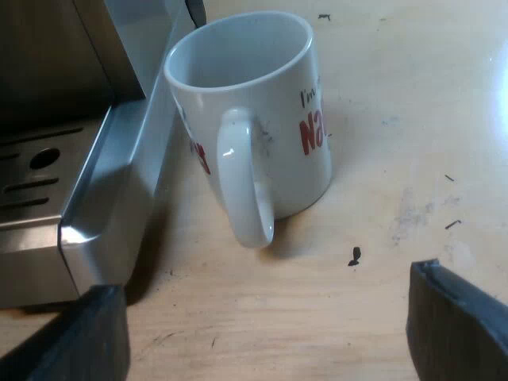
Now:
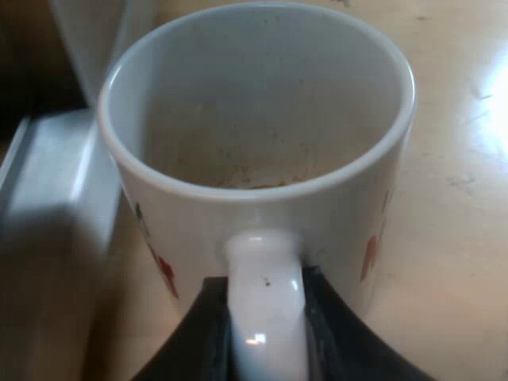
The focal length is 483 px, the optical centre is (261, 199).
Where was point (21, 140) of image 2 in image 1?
[109, 117]
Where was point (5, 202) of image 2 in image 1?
[102, 144]
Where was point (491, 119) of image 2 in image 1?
[421, 79]
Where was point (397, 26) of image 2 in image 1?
[363, 28]
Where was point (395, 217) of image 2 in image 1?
[341, 146]
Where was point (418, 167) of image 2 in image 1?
[362, 116]
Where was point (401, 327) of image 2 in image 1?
[335, 203]
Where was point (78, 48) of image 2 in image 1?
[134, 65]
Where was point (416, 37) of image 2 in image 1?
[376, 34]
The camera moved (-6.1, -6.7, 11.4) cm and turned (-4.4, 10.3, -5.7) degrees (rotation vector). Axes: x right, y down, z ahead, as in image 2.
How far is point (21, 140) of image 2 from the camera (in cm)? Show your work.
Same point in image 1: (109, 117)
Lens distortion: small
With the camera's turn undone = (109, 117) rotated by (4.4, -10.3, 5.7) degrees = (15, 49)
Shift in y = 49 - 140 = -91 px
Pixels from centre = 49 - 199 = -150 px
Depth = (focal length * move down - pixels from centre * move ahead) / shift = (483 * (-6.7) - (-150) * 11.4) / (-91) = (-3236.1 - (-1710)) / (-91) = -1526.1 / (-91) = 16.8 cm
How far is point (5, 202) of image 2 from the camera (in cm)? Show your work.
Same point in image 1: (102, 144)
Lens distortion: small
With the camera's turn undone = (102, 144) rotated by (4.4, -10.3, 5.7) degrees = (5, 78)
Shift in y = 78 - 202 = -124 px
Pixels from centre = 78 - 199 = -121 px
Depth = (focal length * move down - pixels from centre * move ahead) / shift = (483 * (-6.7) - (-121) * 11.4) / (-124) = (-3236.1 - (-1379.4)) / (-124) = -1856.7 / (-124) = 15.0 cm
